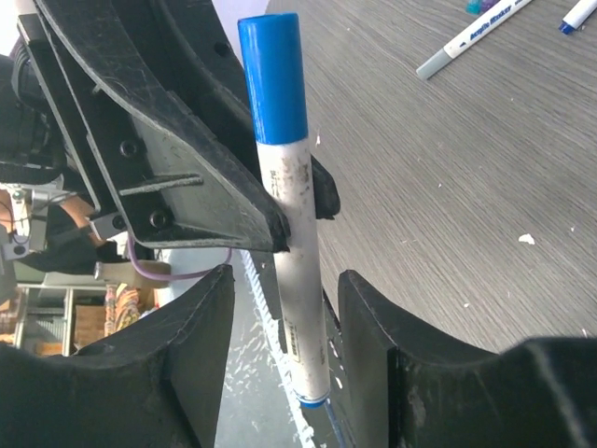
camera range to the surface at (270, 183) (centimeters):
11.5
the surface at (122, 316) depth (from camera) (centimeters):
352.5
the surface at (144, 215) range from camera (centimeters):
16.2
